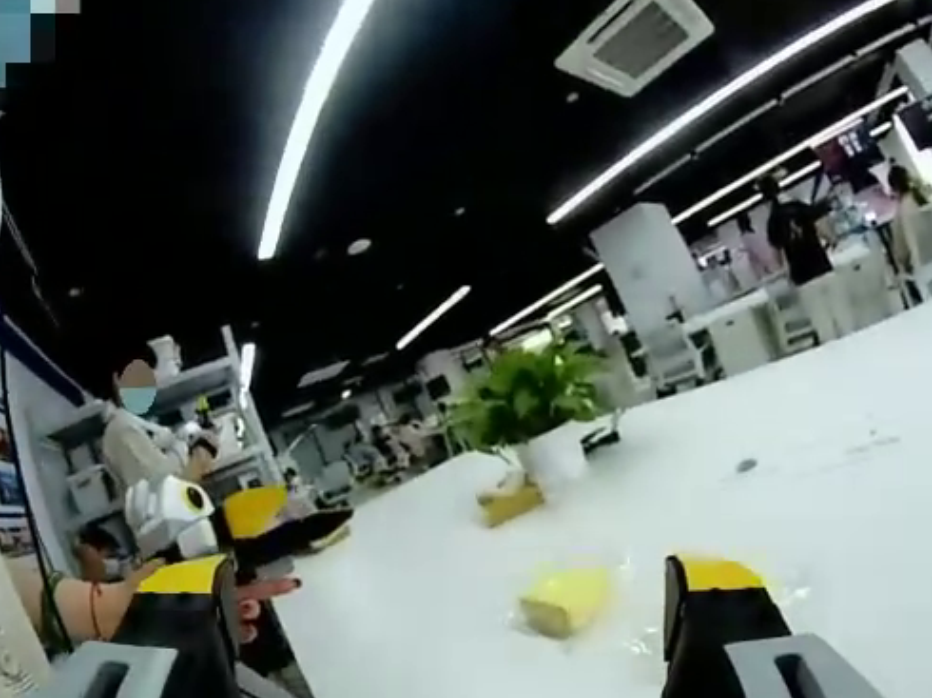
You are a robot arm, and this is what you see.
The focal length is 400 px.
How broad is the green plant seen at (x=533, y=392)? roughly 19.3 cm
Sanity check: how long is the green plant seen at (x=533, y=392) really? roughly 36.3 cm
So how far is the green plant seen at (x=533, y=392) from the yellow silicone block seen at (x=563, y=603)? roughly 52.2 cm
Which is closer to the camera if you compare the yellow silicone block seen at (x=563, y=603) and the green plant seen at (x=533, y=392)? the yellow silicone block
